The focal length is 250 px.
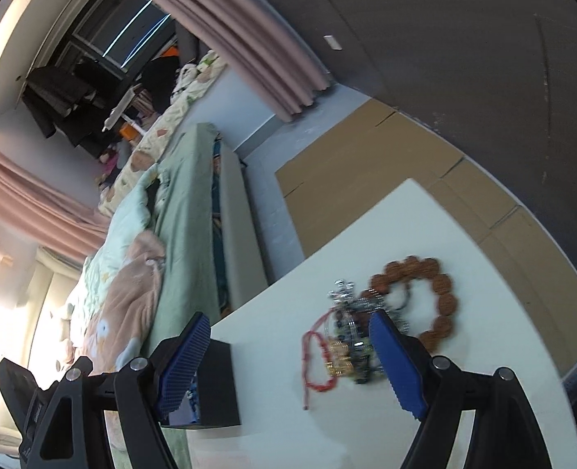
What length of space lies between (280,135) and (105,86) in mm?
2067

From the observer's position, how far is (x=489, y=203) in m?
0.566

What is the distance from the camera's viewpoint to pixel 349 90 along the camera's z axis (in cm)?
136.2

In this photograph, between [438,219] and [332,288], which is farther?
[332,288]

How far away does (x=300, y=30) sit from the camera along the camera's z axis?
1.139 m

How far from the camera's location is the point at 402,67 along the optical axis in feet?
2.139

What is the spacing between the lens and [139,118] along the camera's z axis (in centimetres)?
197.3

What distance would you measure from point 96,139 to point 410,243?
97.12 inches

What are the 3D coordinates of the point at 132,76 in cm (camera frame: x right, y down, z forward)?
(-155.4, -160.7, 180.4)

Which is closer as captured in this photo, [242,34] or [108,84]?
[242,34]

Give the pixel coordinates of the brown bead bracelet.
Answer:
(444, 292)

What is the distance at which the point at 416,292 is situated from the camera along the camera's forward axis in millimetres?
202

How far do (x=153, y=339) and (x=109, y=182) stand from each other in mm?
2132

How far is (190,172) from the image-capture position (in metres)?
0.921

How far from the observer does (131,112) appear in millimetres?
1911

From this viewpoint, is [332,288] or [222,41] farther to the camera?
[222,41]

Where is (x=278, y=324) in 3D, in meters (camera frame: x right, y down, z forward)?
(-0.012, 0.107, 0.289)

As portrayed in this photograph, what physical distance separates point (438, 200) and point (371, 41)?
61.4 centimetres

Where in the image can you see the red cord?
(314,358)
